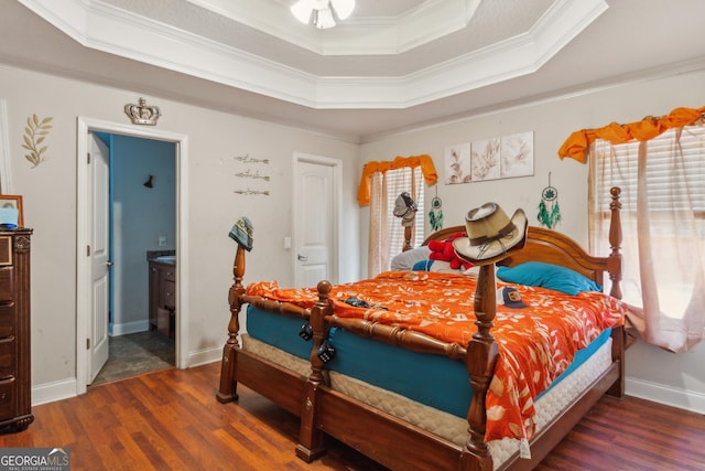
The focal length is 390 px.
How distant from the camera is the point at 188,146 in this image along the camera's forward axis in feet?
11.7

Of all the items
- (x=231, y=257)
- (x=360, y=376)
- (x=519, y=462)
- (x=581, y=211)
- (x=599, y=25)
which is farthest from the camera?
(x=231, y=257)

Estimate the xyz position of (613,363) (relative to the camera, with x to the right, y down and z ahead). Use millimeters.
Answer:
(1915, 939, 2854)

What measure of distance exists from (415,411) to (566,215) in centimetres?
246

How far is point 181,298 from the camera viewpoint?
140 inches

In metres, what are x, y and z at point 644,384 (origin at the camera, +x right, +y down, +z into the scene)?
(2.22, 1.13, 2.95)

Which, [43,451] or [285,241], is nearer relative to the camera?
[43,451]

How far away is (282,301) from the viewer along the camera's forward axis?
2.48m

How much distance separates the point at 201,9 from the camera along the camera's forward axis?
8.48 feet

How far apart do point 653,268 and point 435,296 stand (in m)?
1.64

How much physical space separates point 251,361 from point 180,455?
0.67 metres

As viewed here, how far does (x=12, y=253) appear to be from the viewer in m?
2.41

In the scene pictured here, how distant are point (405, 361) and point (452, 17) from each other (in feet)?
8.03

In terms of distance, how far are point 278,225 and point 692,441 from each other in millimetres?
3684

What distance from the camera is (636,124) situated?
2.93 m

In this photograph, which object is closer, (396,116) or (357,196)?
(396,116)

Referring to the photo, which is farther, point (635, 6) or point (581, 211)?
point (581, 211)

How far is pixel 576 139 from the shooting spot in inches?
127

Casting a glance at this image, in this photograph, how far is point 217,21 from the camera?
2740 mm

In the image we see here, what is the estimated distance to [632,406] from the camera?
111 inches

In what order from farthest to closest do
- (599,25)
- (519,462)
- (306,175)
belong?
(306,175)
(599,25)
(519,462)

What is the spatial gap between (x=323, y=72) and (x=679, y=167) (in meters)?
2.94

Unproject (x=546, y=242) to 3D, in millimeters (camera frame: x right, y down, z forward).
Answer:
(1676, 57, 3348)
